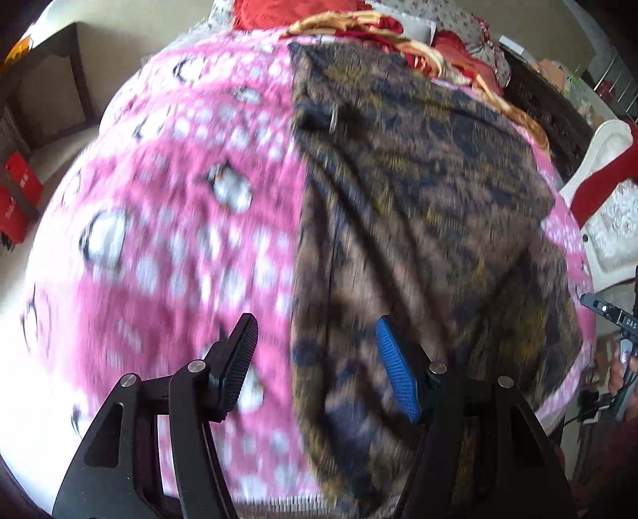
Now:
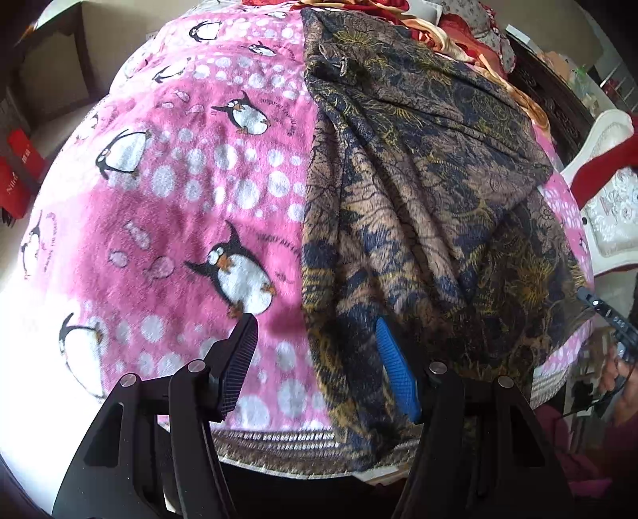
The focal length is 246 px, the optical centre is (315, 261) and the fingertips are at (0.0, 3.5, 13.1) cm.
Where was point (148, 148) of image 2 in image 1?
[129, 233]
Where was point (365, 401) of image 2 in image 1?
[352, 476]
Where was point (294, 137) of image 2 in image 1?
[281, 211]
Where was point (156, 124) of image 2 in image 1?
[134, 203]
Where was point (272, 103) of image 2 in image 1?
[257, 168]
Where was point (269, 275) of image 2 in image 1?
[260, 374]
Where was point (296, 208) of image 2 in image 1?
[283, 301]
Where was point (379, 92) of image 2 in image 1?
[372, 142]
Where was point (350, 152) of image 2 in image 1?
[340, 230]
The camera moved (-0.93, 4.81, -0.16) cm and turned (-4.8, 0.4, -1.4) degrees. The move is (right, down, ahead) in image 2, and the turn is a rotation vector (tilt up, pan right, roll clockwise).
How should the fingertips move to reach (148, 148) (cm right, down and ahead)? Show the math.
Same point in image 1: (129, 233)
Lens distortion: too large to triangulate
Depth ≈ 13.6 cm
Right of the camera ≈ -12.2 cm
Down from the camera ≈ -8.3 cm
Offset = (right, down, depth) − fingertips = (-12.2, -8.3, 13.6) − (0.0, 3.5, 13.1) = (-12.2, -11.8, 0.5) cm
Is that point where the fingertips would close? no
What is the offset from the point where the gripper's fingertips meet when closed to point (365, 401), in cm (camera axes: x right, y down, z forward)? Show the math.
Same point in image 1: (352, 476)
Lens distortion: too large to triangulate
Depth ≈ 12.7 cm
Right of the camera ≈ 3.0 cm
Down from the camera ≈ 8.3 cm
Offset = (right, down, depth) − fingertips = (3.0, 8.3, 12.7) − (0.0, 3.5, 13.1) = (3.0, 4.8, -0.4) cm
Is that point where the fingertips would close? no
